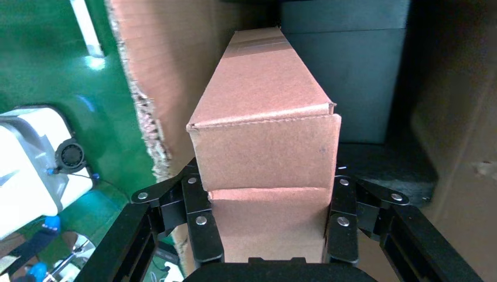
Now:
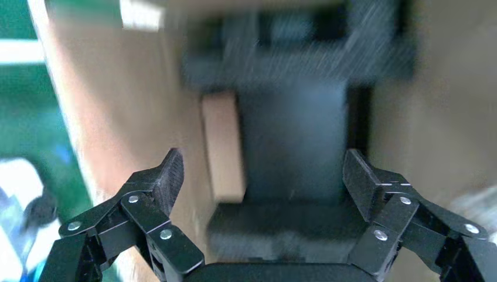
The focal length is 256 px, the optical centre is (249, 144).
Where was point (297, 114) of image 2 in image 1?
[346, 35]
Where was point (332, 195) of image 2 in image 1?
[374, 132]
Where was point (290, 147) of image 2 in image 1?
[333, 76]
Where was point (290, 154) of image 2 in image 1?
[332, 85]
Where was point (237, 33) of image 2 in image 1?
out of view
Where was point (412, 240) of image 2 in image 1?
on the gripper
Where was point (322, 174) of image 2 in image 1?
[366, 108]
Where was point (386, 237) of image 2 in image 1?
on the gripper
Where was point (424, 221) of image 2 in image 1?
on the gripper
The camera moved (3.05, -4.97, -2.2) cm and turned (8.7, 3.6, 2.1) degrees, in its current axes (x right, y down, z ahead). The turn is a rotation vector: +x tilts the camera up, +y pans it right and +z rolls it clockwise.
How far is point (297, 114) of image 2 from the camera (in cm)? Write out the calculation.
In image 1: (346, 35)
Lens distortion: small
Corrected for the turn = (346, 35) rotated by (-8.7, -3.6, -2.1) degrees = (321, 77)
Parallax in y = 77 − 114 = -37 px
Pixels from centre = 77 − 144 = -67 px
Depth = (focal length × move down − pixels from centre × move ahead) / parallax = (256 × (-4.97) − (-67) × (-2.2)) / (-37) = (-1272.32 − 147.4) / (-37) = -1419.72 / (-37) = 38.4 cm
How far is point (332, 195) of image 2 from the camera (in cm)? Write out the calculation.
In image 1: (374, 132)
Lens distortion: small
Corrected for the turn = (374, 132) rotated by (-8.7, -3.6, -2.1) degrees = (355, 167)
Parallax in y = 167 − 195 = -28 px
Pixels from centre = 167 − 144 = 23 px
Depth = (focal length × move down − pixels from centre × move ahead) / parallax = (256 × (-4.97) − 23 × (-2.2)) / (-28) = (-1272.32 − (-50.6)) / (-28) = -1221.72 / (-28) = 43.6 cm
